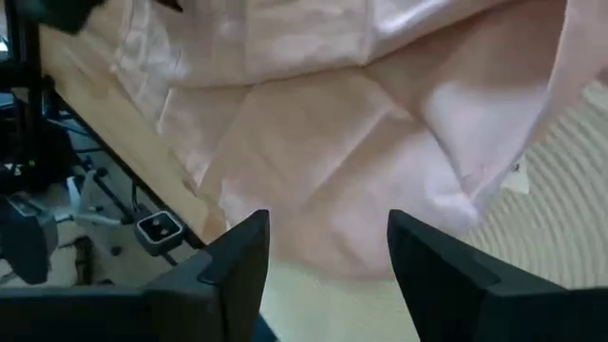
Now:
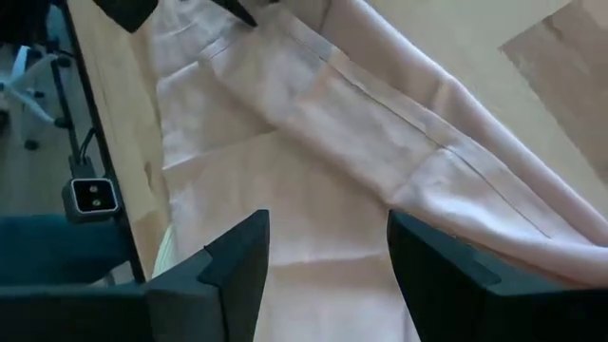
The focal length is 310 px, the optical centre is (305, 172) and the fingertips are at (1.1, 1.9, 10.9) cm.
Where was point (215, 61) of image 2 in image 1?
[178, 76]
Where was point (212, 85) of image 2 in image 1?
[189, 96]
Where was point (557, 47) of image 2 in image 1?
out of view
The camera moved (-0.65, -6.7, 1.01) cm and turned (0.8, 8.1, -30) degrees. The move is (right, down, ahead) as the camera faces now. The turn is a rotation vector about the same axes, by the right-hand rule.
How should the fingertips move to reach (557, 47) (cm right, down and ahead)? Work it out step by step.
Same point in image 1: out of view, so can't triangulate
Depth ~ 18.5 cm
Right of the camera ~ 15.3 cm
Down from the camera ~ -7.5 cm
Offset = (right, down, depth) - fingertips = (15.3, -7.5, 18.5) - (1.1, 1.9, 10.9) = (14.2, -9.4, 7.6) cm
Between the fingers? no
